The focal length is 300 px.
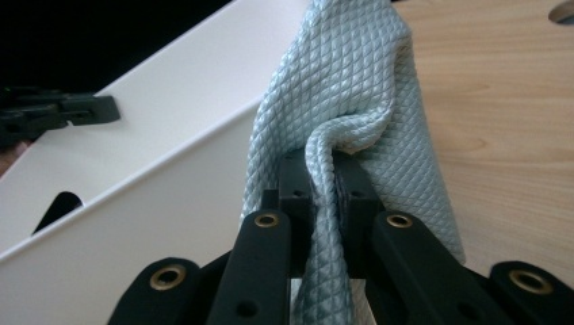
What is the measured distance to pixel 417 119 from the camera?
0.348ft

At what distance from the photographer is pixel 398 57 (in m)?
0.098

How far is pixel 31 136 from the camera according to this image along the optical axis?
0.253 meters

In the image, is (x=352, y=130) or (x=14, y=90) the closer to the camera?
(x=352, y=130)

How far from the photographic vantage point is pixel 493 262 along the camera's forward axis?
161 mm

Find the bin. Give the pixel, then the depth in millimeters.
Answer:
(175, 136), 286 millimeters

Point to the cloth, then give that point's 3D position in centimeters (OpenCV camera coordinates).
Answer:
[351,87], at (2.1, -2.4, 9.5)

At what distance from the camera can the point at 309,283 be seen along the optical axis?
7.3 centimetres

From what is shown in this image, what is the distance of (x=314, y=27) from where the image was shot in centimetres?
9.1

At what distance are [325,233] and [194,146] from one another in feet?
0.193

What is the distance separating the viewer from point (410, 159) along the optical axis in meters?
0.108

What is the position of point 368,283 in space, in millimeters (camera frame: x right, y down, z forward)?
(22, 32, 78)

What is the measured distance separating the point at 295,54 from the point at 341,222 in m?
0.054

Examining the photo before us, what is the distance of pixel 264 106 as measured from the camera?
0.095m

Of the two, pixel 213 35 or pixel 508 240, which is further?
pixel 213 35

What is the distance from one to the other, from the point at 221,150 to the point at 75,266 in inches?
4.41

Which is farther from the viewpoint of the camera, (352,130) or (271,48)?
(271,48)

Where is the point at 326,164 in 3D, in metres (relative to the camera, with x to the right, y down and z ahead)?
(0.013, 0.001, 0.094)

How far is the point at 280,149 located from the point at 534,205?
0.162 m
